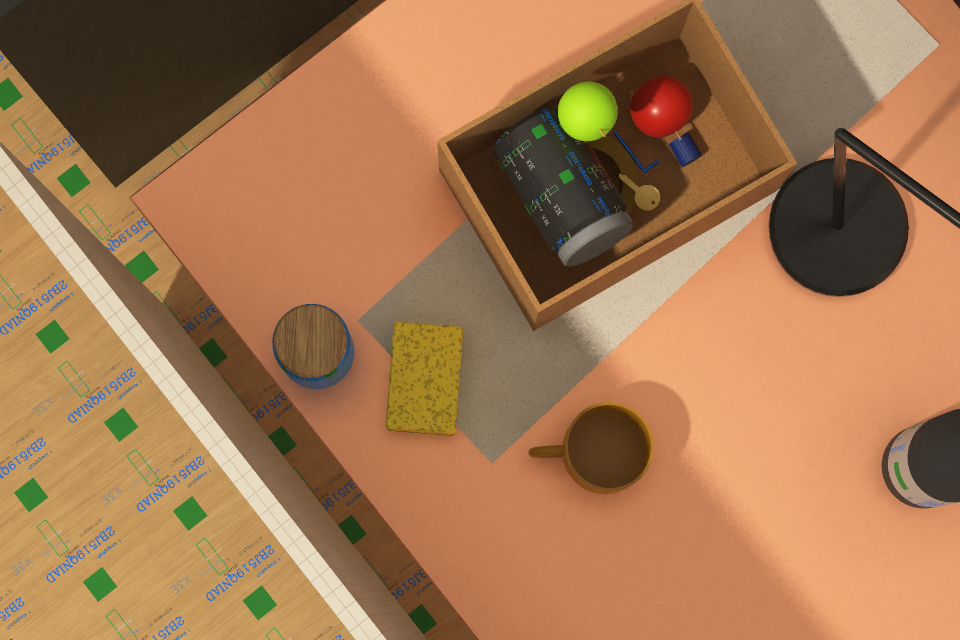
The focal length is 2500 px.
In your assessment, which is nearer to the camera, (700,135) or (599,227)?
(599,227)

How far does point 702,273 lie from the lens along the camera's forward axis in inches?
104.55

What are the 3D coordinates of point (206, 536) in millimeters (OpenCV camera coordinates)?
(-372, 294, 3393)

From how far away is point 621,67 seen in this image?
2648 mm

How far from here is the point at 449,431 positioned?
8.510 feet

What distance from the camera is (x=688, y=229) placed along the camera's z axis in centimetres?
252.1

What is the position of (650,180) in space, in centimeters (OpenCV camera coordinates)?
(18.2, -14.9, 266.1)

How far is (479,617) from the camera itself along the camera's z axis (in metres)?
2.613

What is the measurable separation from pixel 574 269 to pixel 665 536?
29.8 centimetres

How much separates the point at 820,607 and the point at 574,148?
0.549 m

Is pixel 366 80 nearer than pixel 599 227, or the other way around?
pixel 599 227

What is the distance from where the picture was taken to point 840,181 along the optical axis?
246.4 cm

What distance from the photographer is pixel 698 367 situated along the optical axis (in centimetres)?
264.4

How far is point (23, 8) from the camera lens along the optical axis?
252.5 centimetres

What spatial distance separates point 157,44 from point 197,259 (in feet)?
1.390

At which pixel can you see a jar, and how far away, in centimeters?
[563, 187], 251.3 centimeters

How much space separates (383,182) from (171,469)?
0.877 metres
